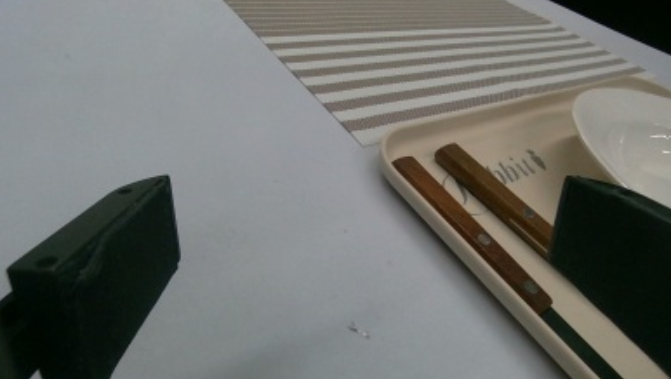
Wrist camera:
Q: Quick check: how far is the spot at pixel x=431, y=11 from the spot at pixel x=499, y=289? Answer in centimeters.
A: 41.5 cm
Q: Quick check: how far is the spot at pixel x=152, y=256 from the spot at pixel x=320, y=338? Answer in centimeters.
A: 8.4 cm
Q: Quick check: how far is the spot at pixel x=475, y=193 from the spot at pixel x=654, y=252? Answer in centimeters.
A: 14.3 cm
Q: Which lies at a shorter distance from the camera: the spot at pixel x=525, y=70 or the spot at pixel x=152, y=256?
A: The spot at pixel x=152, y=256
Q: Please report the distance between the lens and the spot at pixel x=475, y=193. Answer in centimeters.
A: 21.6 cm
